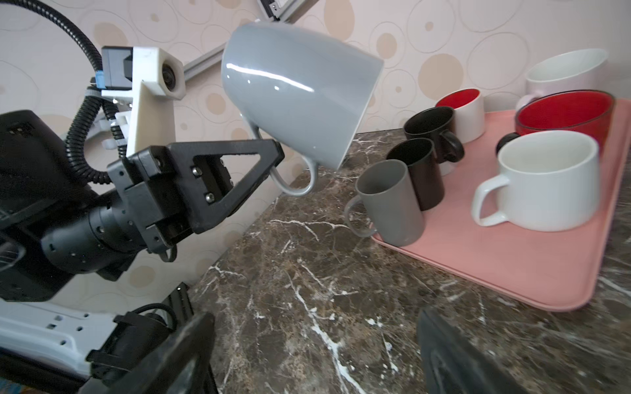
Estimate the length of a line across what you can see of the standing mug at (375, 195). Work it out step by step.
Physical size ~ 12.5 cm
Edge pixels: (367, 168), (391, 244)
Size in pixels = sqrt((391 - 367)**2 + (244 - 168)**2) = 80 px
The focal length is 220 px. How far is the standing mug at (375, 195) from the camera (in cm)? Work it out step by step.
Distance from the camera = focal length * physical size / size in pixels = 220 * 12.5 / 80 = 34.4 cm
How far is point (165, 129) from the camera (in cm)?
19.0
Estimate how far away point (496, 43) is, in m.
0.44
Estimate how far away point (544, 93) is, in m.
0.32
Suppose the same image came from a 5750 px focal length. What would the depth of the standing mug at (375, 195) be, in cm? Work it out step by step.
Distance from the camera = focal length * physical size / size in pixels = 5750 * 12.5 / 80 = 898.4 cm
